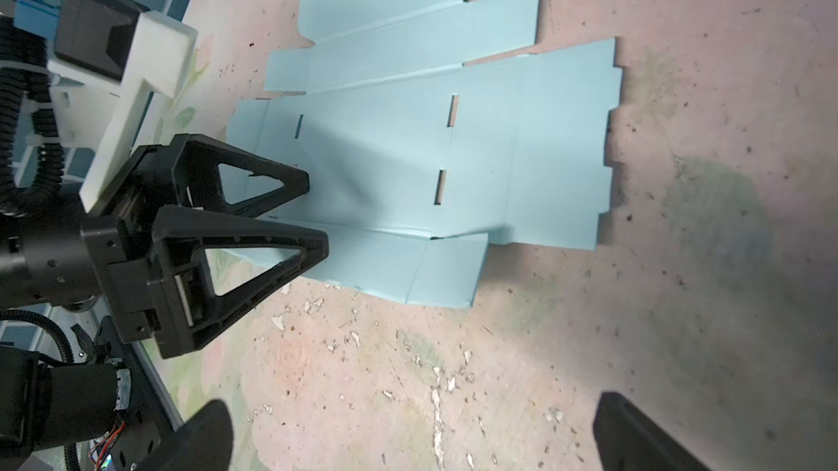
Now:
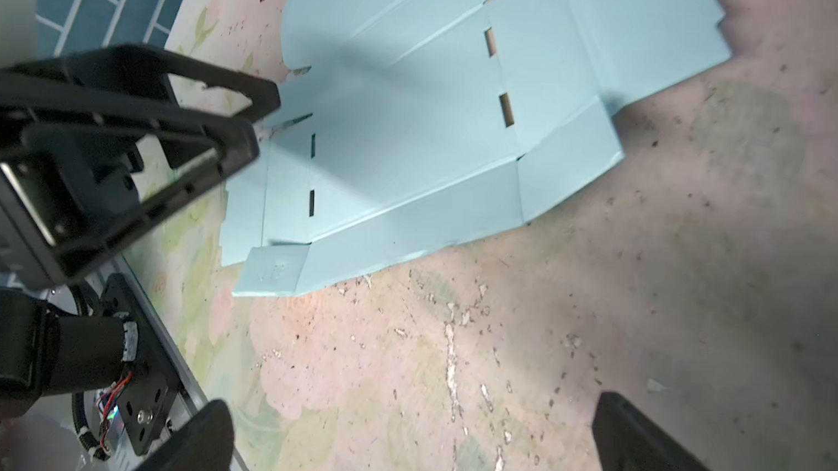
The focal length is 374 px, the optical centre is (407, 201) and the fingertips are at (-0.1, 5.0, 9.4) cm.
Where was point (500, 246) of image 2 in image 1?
[484, 312]
